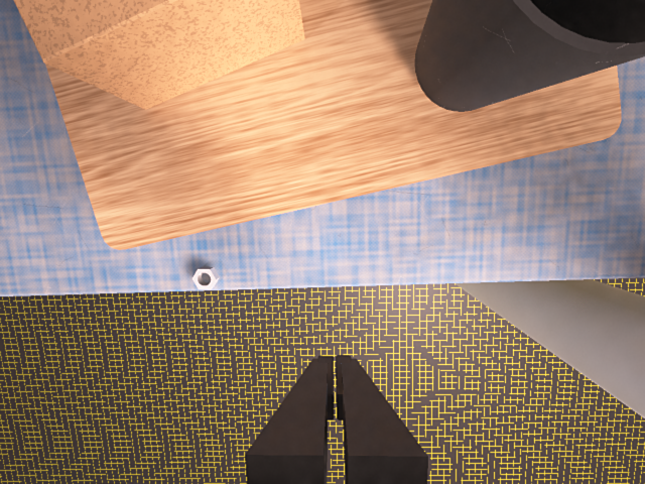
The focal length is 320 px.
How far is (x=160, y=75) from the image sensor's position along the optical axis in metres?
0.162

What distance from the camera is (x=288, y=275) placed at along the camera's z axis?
8.08 inches

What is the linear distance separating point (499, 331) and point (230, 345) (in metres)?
0.926

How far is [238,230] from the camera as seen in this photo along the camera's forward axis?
0.661ft

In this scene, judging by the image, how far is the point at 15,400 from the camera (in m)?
1.175

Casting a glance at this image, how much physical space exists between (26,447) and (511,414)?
1778mm

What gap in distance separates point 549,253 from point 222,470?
1403mm

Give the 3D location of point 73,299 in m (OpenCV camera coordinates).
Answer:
(-0.860, 0.200, 1.114)

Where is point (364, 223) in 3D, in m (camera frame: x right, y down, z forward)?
(0.026, -0.012, 0.199)

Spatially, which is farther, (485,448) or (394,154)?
(485,448)

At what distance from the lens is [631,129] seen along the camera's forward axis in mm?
188

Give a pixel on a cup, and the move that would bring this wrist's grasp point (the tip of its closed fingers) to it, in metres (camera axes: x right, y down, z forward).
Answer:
(521, 46), offset (0.053, -0.112, -0.049)

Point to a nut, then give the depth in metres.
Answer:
(200, 280), 0.203 metres

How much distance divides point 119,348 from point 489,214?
51.37 inches

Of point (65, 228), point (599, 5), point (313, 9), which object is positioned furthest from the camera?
point (65, 228)

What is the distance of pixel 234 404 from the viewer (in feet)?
3.803

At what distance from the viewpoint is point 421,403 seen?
114.4cm

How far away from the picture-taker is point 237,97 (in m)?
0.190

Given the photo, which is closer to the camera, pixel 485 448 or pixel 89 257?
pixel 89 257
